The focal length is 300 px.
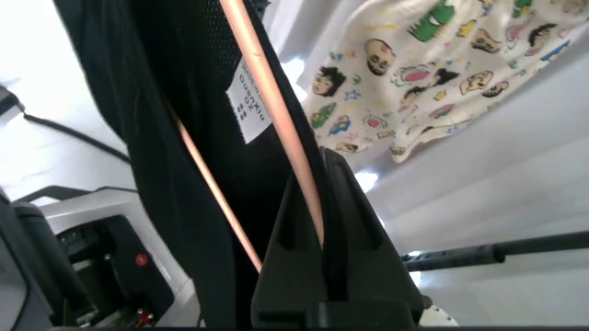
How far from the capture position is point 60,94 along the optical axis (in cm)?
105.5

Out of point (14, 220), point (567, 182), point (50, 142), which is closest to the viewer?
point (14, 220)

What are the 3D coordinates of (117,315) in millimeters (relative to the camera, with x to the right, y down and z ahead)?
(-459, 390, 769)

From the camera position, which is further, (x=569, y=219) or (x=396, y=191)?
(x=396, y=191)

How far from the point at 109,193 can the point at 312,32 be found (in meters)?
0.983

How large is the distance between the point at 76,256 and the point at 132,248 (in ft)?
0.451

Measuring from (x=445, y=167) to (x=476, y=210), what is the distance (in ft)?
0.572

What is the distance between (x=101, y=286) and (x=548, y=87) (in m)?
1.229

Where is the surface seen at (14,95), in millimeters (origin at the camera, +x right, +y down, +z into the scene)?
(-961, -246, 1012)

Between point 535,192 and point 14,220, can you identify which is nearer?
point 14,220

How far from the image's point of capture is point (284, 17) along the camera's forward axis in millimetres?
1287

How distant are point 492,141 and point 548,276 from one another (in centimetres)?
45.0

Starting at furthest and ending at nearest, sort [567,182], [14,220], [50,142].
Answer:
[50,142] > [567,182] > [14,220]

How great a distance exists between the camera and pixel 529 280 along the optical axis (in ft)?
3.082

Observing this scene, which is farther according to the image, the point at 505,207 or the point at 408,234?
the point at 408,234

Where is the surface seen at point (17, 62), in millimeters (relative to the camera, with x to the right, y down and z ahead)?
(-982, -370, 1048)

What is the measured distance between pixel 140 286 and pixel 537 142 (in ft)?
3.619

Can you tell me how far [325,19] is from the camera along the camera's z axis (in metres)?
1.194

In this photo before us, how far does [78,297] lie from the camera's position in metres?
0.369

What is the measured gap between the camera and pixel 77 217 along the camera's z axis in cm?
75.3

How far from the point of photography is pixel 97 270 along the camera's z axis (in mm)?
791

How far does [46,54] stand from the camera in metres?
1.083

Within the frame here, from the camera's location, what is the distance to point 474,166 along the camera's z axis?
0.939m
